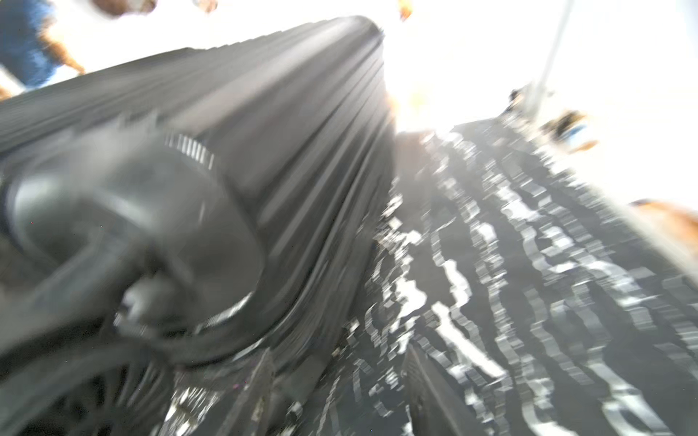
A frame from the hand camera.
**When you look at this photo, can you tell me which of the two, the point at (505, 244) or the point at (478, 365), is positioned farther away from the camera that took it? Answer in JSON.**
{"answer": "point at (505, 244)"}

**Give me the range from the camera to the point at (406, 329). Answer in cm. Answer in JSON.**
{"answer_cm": 24}

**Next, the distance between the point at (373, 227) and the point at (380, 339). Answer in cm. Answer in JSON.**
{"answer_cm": 13}

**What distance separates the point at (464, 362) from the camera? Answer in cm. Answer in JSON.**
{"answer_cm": 21}

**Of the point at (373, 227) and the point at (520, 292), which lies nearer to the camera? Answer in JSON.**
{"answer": "point at (520, 292)"}

